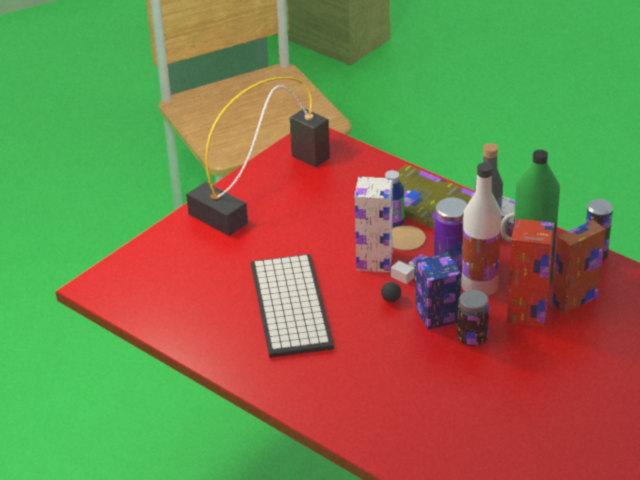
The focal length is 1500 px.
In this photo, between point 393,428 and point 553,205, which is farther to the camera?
point 553,205

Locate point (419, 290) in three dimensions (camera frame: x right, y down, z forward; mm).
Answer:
(200, 102, 3025)

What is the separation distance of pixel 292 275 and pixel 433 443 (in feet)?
1.81

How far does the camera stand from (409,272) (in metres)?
3.14

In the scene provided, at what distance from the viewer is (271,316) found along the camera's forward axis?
3051 mm

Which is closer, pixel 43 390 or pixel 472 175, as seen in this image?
pixel 43 390

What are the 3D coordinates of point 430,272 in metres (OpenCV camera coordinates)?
(0.219, 0.064, 2.970)

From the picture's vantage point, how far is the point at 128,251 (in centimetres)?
326.5

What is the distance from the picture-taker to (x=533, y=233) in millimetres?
2922

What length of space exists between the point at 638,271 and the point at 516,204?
33.1cm

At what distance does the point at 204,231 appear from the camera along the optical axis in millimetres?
3313

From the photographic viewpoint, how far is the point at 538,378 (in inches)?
114.41

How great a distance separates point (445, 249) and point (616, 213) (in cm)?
160.6

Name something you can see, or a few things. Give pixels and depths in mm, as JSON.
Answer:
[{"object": "coaster", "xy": [407, 238], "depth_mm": 3263}, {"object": "jar", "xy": [473, 318], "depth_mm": 2933}]

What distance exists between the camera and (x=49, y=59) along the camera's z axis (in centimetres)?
543.8

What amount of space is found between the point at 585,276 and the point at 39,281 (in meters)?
1.95

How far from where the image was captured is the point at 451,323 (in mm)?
3037

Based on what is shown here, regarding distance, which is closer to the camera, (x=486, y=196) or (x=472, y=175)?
(x=486, y=196)
